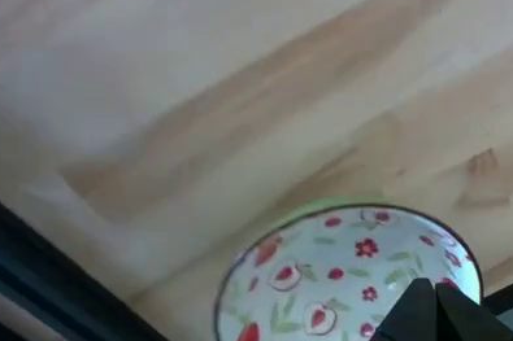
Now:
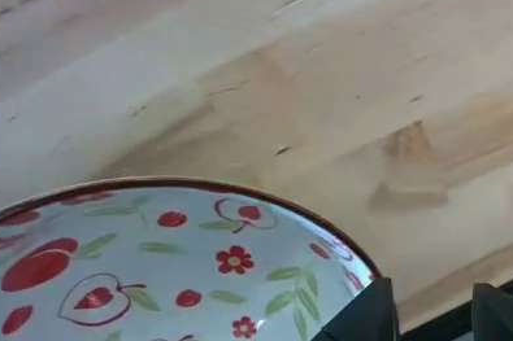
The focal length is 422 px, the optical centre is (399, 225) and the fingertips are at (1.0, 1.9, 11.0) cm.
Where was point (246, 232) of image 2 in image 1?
[376, 229]
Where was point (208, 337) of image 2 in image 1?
[346, 300]
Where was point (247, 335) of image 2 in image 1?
[371, 299]
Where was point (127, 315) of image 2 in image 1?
[300, 284]
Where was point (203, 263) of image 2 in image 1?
[347, 250]
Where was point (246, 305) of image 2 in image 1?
[372, 278]
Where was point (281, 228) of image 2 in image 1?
[400, 225]
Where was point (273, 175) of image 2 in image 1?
[391, 190]
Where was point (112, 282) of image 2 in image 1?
[293, 263]
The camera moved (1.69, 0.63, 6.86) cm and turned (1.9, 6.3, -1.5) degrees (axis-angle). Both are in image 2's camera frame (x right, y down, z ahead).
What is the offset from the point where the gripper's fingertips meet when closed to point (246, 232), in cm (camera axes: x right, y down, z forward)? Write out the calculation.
In image 1: (376, 229)
Lens distortion: small
Without the rotation = (376, 229) rotated by (-1.9, -6.3, 1.5) degrees = (329, 242)
Parallax in x = 329 − 246 = 83 px
Pixels from centre = 329 − 399 = -70 px
Depth = (focal length × move right − pixels from centre × move ahead) / parallax = (422 × 1.69 − (-70) × 6.86) / 83 = (713.18 − (-480.2)) / 83 = 1193.38 / 83 = 14.4 cm
Right of the camera = (x − centre x) × depth / focal length = (246 − 399) × 14.4 / 422 = -5.2 cm
Down from the camera = (y − centre y) × depth / focal length = (232 − 225) × 14.4 / 422 = 0.2 cm
Offset = (right, down, depth) − fingertips = (-5.2, 0.2, 14.4) − (1.0, 1.9, 11.0) = (-6.2, -1.7, 3.4) cm
If I closed now, would that point be between the fingertips? no
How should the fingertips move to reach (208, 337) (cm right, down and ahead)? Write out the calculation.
In image 1: (346, 300)
Lens distortion: small
Without the rotation = (346, 300) rotated by (-1.9, -6.3, 1.5) degrees = (295, 314)
Parallax in x = 295 − 208 = 87 px
Pixels from centre = 295 − 399 = -104 px
Depth = (focal length × move right − pixels from centre × move ahead) / parallax = (422 × 1.69 − (-104) × 6.86) / 87 = (713.18 − (-713.44)) / 87 = 1426.62 / 87 = 16.4 cm
Right of the camera = (x − centre x) × depth / focal length = (208 − 399) × 16.4 / 422 = -7.4 cm
Down from the camera = (y − centre y) × depth / focal length = (337 − 225) × 16.4 / 422 = 4.4 cm
Offset = (right, down, depth) − fingertips = (-7.4, 4.4, 16.4) − (1.0, 1.9, 11.0) = (-8.4, 2.5, 5.4) cm
If I closed now, would that point be between the fingertips? no
